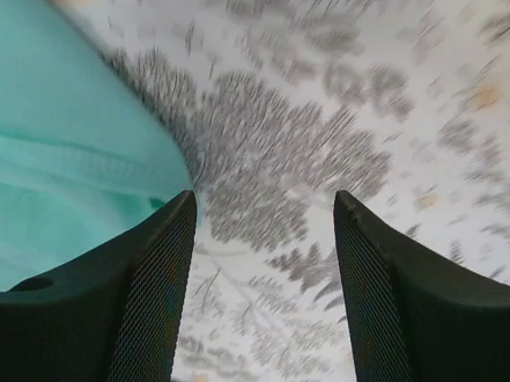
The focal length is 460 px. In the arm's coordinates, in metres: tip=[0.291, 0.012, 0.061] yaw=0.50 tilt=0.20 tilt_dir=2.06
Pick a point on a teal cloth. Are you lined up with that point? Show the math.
Teal cloth: pixel (31, 158)
Going straight down, the gripper lands at: (264, 89)
Gap right in the picture ≈ -0.093 m
Gap up in the picture ≈ -0.010 m
Picture right, in the arm's axes = (cos(yaw), sin(yaw)) = (cos(0.50), sin(0.50)) = (0.878, 0.479)
Picture up, in the arm's axes = (-sin(yaw), cos(yaw)) = (-0.479, 0.878)
Move = gap right × picture right + gap up × picture up = -0.093 × (0.878, 0.479) + (-0.010) × (-0.479, 0.878) = (-0.077, -0.053) m
Target = tip + move = (0.291, 0.012) + (-0.077, -0.053) = (0.214, -0.041) m
Distance to move = √((-0.077)² + (-0.053)²) = 0.093 m
Lined up (within 0.02 m)? 0.093 ≥ 0.02, so no
